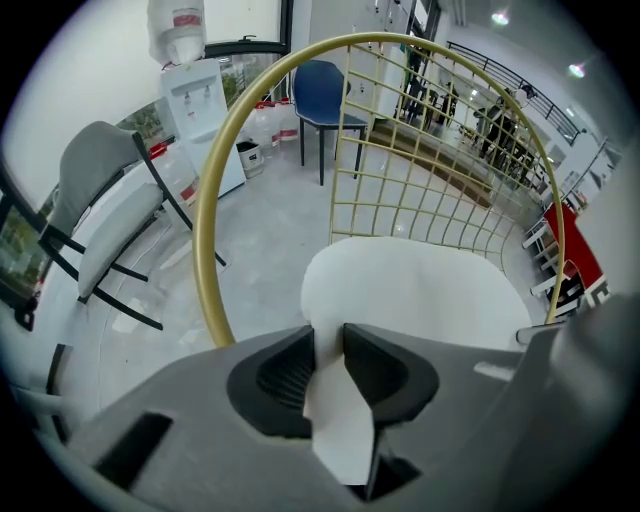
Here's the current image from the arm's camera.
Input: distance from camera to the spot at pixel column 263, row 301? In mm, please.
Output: 595 millimetres.
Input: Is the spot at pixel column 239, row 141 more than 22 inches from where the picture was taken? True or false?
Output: True.
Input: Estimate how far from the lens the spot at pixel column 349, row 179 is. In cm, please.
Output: 110.6 centimetres.
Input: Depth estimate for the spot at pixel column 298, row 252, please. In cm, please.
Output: 73.0 centimetres.
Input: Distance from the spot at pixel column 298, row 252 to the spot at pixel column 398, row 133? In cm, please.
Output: 213.3 centimetres.
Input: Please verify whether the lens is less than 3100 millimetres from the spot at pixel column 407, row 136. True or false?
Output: True.
